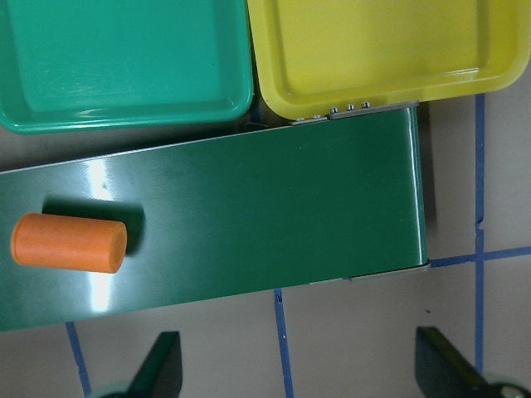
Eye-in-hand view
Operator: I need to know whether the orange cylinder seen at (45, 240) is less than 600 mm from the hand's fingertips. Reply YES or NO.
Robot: YES
